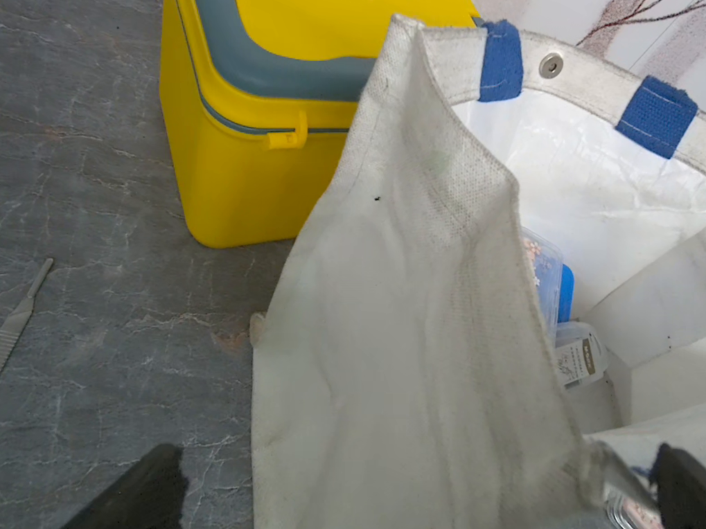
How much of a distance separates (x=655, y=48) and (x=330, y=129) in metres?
0.363

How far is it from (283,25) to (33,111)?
0.200 m

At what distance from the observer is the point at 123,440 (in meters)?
0.271

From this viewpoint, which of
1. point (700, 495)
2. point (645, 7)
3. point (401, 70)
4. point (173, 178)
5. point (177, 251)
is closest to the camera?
point (700, 495)

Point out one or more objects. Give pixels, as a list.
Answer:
- canvas bag [410,334]

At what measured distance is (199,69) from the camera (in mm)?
227

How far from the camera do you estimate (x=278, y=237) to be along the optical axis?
0.336 metres

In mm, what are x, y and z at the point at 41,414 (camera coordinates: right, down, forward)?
(-150, 67, 264)

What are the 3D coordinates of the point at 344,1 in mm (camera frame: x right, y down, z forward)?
(-4, -145, 260)

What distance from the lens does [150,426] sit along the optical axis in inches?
10.92

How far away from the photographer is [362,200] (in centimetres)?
20.0

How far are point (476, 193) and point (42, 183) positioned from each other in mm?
286

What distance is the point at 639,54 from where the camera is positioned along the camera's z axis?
40.4 cm

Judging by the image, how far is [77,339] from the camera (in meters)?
0.282

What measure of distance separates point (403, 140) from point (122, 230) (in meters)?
0.219

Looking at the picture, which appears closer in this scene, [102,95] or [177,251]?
[177,251]

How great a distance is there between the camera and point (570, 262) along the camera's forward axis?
1.138ft

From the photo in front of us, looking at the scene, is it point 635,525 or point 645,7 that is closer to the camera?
point 635,525
